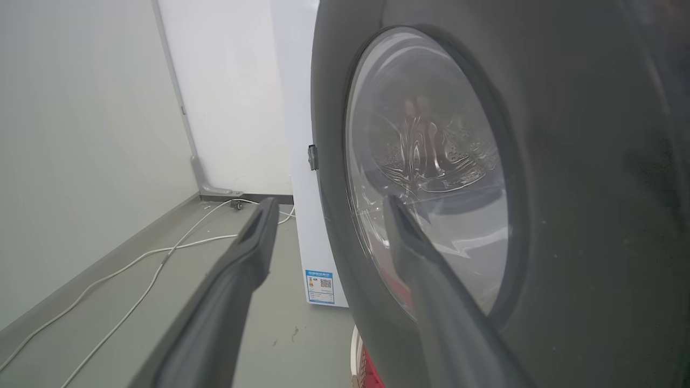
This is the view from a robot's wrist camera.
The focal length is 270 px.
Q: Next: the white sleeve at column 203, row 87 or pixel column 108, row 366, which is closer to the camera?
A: not in the image
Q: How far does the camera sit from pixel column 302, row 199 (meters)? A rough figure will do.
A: 0.57
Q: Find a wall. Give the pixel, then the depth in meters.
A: column 81, row 135, 0.77m
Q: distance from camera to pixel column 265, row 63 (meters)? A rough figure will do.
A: 1.01
